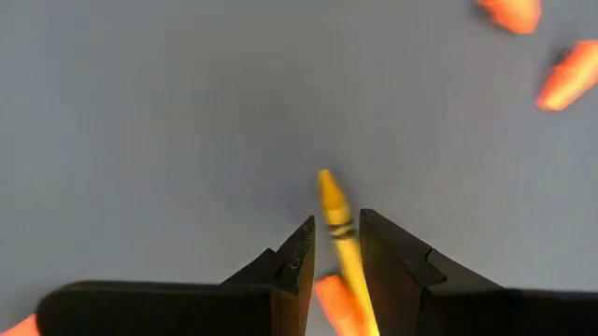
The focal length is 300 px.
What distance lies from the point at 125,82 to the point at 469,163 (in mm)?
125

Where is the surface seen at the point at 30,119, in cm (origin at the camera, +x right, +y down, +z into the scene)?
(-7.8, -1.5, 8.6)

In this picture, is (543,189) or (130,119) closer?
(130,119)

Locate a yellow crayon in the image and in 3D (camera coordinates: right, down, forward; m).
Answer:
[333, 207], at (0.011, 0.013, 0.110)

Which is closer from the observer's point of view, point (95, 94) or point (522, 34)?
point (95, 94)

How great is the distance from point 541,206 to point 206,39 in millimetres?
152

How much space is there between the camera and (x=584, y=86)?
115mm

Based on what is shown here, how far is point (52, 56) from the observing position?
0.08 m

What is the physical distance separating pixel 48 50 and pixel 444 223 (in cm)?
14.6

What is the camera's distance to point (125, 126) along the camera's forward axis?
91 millimetres

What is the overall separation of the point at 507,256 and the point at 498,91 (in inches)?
2.91

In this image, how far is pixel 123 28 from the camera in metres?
0.09

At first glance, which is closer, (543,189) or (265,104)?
(265,104)

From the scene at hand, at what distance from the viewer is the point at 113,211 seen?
0.10 m

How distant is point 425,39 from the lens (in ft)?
0.34

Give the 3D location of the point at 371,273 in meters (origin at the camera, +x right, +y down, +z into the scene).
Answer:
(0.020, 0.030, 0.088)

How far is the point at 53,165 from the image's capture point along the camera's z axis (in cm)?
9.0

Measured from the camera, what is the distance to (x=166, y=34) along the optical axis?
0.09 meters
